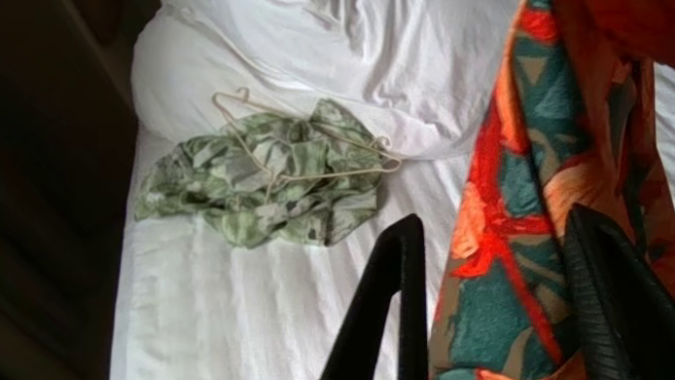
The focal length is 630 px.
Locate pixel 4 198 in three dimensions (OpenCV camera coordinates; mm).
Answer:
(-867, 31, 1819)

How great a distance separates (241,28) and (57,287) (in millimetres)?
1151

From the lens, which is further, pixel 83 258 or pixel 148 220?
pixel 83 258

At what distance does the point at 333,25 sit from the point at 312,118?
0.16m

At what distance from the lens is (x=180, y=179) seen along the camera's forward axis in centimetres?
120.1

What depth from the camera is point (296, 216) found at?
1057 mm

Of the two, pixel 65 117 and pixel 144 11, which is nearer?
pixel 144 11

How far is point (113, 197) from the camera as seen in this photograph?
2.34 meters

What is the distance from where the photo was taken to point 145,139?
1.43m

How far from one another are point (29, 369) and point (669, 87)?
150.1 centimetres

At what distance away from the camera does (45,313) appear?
1774mm

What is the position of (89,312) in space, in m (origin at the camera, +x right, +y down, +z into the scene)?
(-0.725, 0.368, 1.968)

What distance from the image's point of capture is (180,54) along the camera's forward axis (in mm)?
1284

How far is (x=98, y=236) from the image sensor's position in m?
2.19

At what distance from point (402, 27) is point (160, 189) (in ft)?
1.69

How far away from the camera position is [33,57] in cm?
196.4

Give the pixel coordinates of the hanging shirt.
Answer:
[527, 288]

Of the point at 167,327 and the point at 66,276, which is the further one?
the point at 66,276
